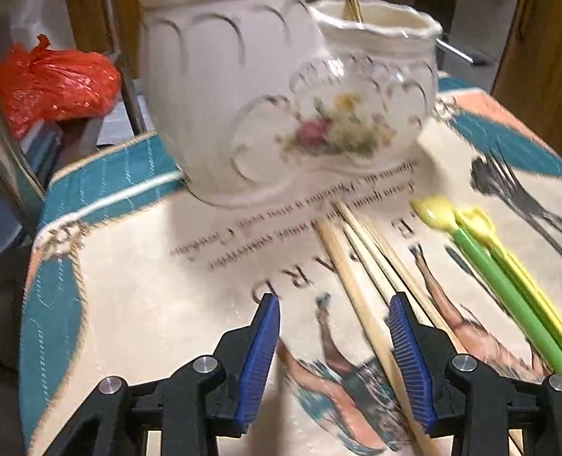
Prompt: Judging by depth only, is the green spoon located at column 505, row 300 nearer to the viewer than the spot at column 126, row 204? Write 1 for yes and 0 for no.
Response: 1

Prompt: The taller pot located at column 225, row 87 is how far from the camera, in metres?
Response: 0.125 m

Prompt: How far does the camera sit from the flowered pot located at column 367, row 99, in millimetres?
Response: 153 mm

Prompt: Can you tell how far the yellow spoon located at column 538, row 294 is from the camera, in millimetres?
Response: 130 mm

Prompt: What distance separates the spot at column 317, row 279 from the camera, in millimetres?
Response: 157 mm

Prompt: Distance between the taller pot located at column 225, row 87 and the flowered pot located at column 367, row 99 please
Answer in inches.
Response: 2.9 in

